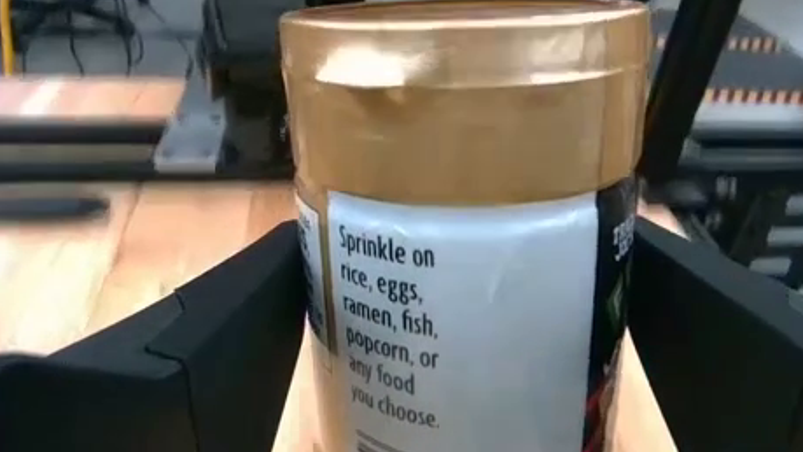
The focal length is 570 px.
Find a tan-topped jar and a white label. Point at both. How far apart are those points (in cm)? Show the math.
Tan-topped jar: pixel (467, 98), depth: about 7.3 cm
White label: pixel (464, 281), depth: about 7.8 cm
Offset in the image plane: about 2.4 cm
Depth offset = 7.8 - 7.3 = 0.5 cm
Total distance = sqrt(offset in the image plane^2 + depth offset^2) = sqrt(2.4^2 + 0.5^2) = 2.5 cm
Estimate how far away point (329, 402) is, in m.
0.094
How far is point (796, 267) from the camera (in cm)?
63.8
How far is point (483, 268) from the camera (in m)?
0.077
